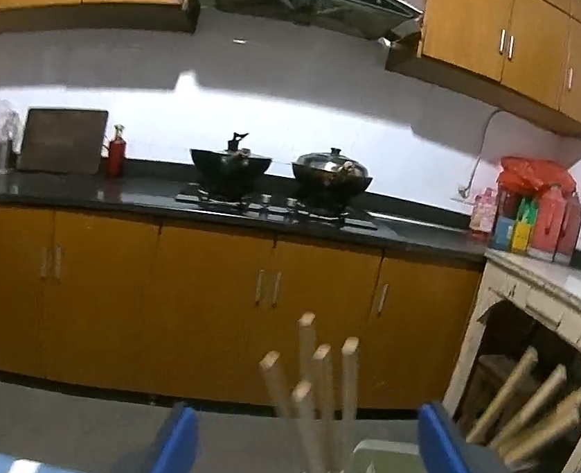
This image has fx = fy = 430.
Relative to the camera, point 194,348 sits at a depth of 146.2 centimeters.
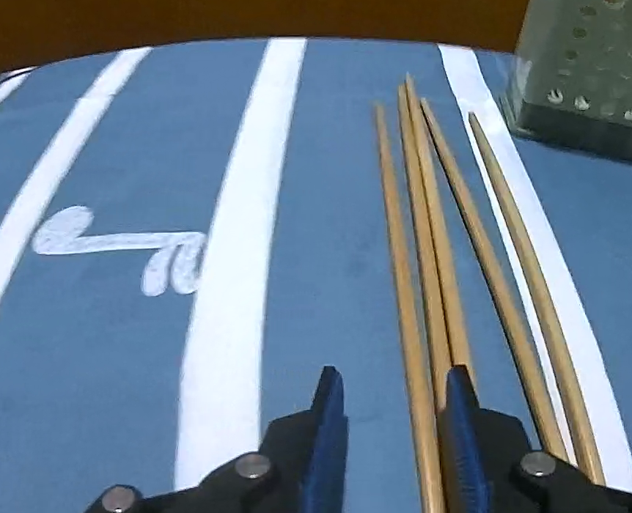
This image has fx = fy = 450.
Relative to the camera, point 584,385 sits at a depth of 14.5 centimeters.
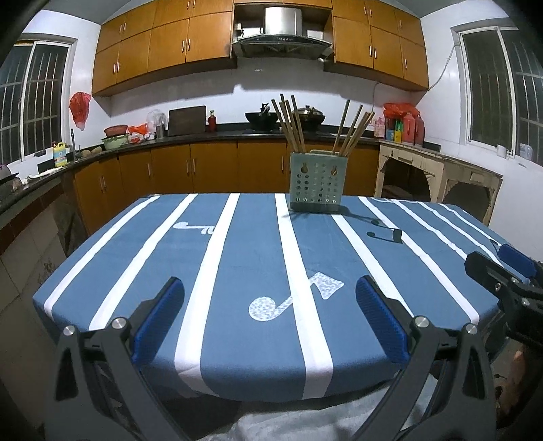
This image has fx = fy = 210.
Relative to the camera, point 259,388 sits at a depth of 16.3 centimeters.
